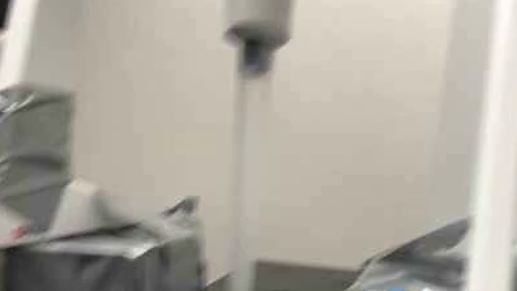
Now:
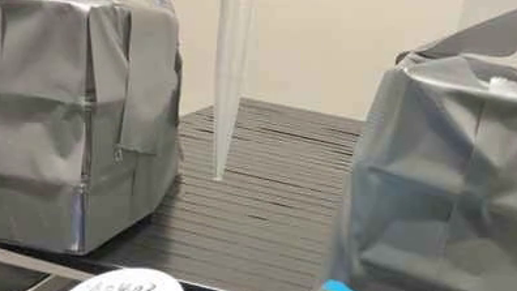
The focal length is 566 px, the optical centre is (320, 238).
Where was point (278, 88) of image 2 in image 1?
[288, 249]
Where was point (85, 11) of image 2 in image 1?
[136, 257]
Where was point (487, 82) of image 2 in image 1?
out of view
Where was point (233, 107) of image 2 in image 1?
out of view
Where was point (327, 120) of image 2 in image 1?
[332, 275]
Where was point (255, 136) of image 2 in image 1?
out of view
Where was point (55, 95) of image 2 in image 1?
out of view
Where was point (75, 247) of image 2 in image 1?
out of view
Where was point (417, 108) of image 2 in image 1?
out of view
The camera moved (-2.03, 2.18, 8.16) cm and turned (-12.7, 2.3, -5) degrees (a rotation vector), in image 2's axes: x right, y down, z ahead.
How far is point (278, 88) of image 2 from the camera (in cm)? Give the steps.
In image 1: (288, 249)
Lens distortion: small
Corrected for the turn = (288, 249) rotated by (12.7, -2.3, 5) degrees = (269, 118)
Parallax in y = 118 - 88 = 30 px
Pixels from centre = 118 - 238 = -120 px
Depth = (focal length * move down - pixels from centre * move ahead) / parallax = (566 * 2.18 - (-120) * 8.16) / 30 = (1233.88 - (-979.2)) / 30 = 2213.08 / 30 = 73.8 cm
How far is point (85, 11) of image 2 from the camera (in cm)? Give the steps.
In image 1: (136, 257)
Lens distortion: small
Corrected for the turn = (136, 257) rotated by (12.7, -2.3, 5) degrees = (111, 112)
Parallax in y = 112 - 11 = 101 px
Pixels from centre = 112 - 238 = -126 px
Depth = (focal length * move down - pixels from centre * move ahead) / parallax = (566 * 2.18 - (-126) * 8.16) / 101 = (1233.88 - (-1028.16)) / 101 = 2262.04 / 101 = 22.4 cm
